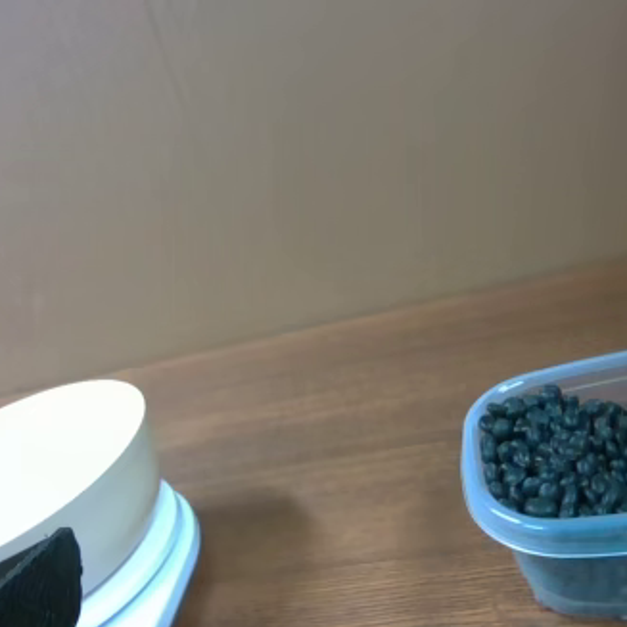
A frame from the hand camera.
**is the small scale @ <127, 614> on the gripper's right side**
No.

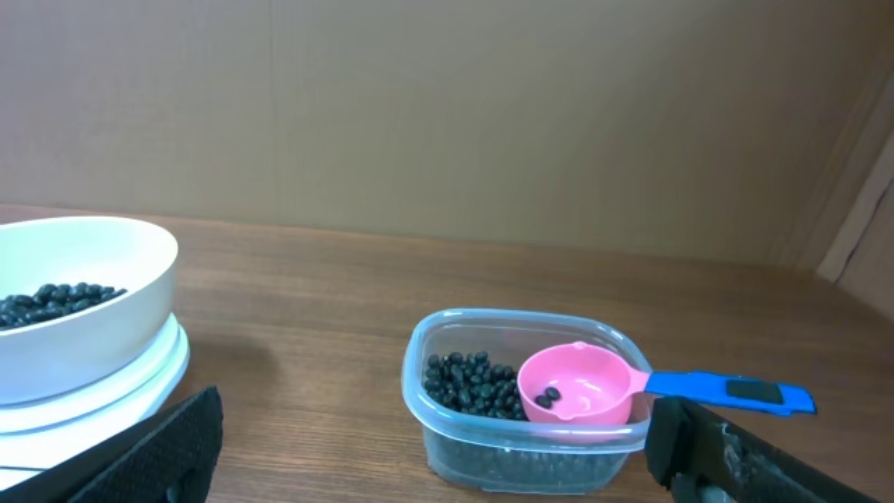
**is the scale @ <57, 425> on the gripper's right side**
No.

